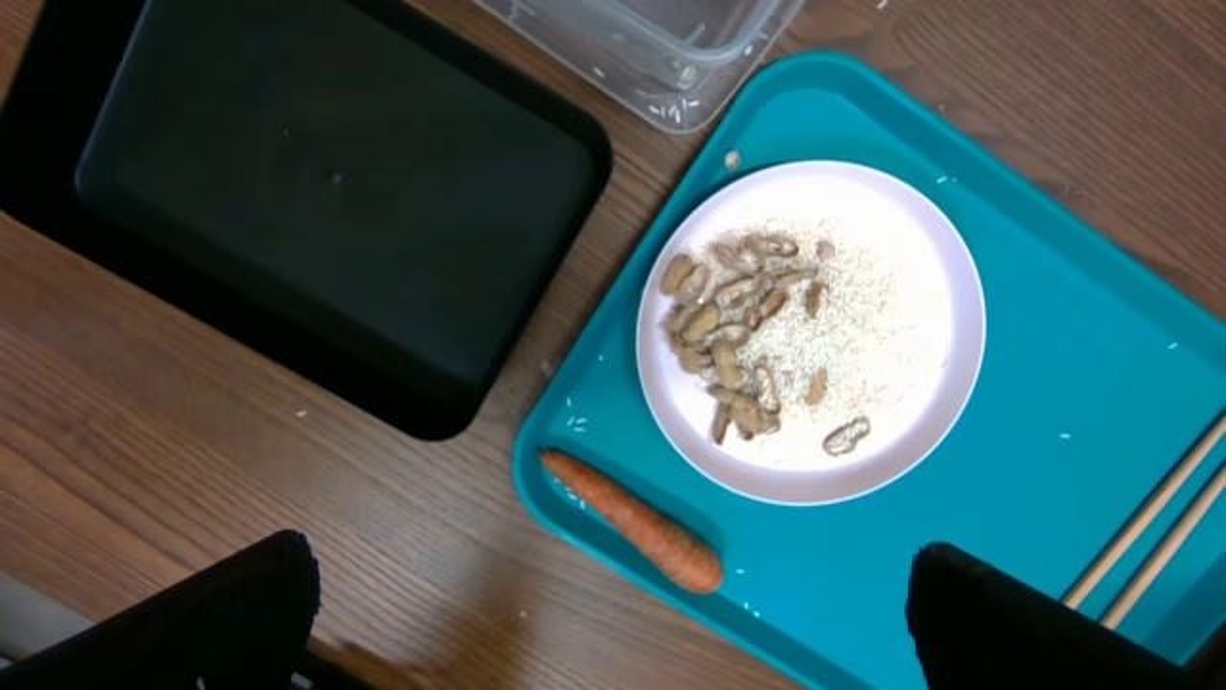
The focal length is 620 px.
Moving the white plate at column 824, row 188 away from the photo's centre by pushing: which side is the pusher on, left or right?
left
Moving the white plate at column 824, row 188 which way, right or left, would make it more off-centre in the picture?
right
